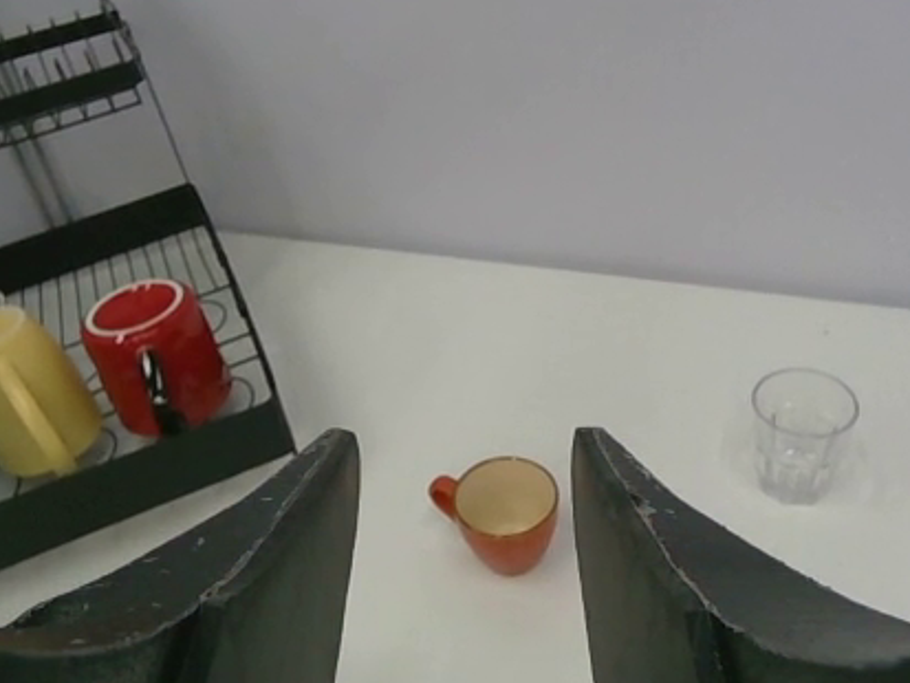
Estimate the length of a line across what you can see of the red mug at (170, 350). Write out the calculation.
Actual span: about 7.9 cm
Edge pixels: (104, 382), (209, 332)
Span in pixels = sqrt((209 - 104)^2 + (382 - 332)^2) = 116 px
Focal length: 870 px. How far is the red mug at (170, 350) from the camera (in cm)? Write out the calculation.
Depth = focal length * actual span / span in pixels = 870 * 7.9 / 116 = 59.2 cm
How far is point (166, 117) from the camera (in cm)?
87.7
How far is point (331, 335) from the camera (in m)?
0.76
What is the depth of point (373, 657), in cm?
50.4
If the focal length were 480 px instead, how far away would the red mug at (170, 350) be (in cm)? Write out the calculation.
Depth = focal length * actual span / span in pixels = 480 * 7.9 / 116 = 32.7 cm
